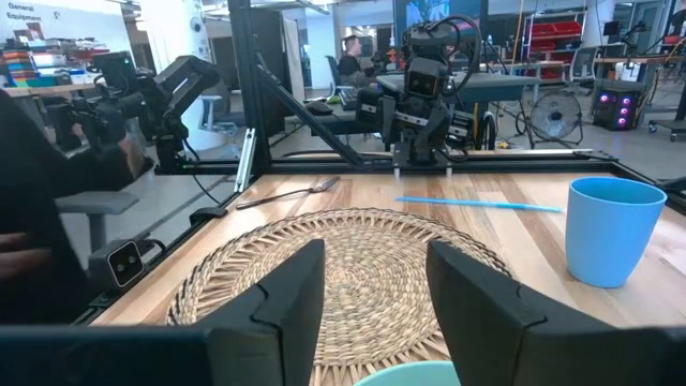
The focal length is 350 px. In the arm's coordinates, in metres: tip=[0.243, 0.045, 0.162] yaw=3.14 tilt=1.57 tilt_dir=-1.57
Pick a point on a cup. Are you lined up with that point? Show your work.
Cup: pixel (615, 205)
Going straight down, the gripper lands: below the picture
Error right in the picture ≈ 0.240 m
Error up in the picture ≈ 0.204 m
Picture right, in the arm's axes = (cos(yaw), sin(yaw)) = (cos(3.14), sin(3.14)) = (-1.000, 0.002)
Picture up, in the arm's axes = (-sin(yaw), cos(yaw)) = (-0.002, -1.000)
Move = error right × picture right + error up × picture up = 0.240 × (-1.000, 0.002) + 0.204 × (-0.002, -1.000) = (-0.240, -0.204) m
Target = tip + move = (0.243, 0.045) + (-0.240, -0.204) = (0.003, -0.159) m
Length of the move = √((-0.240)² + (-0.204)²) = 0.315 m
Lined up (within 0.02 m)? 0.315 ≥ 0.02, so no
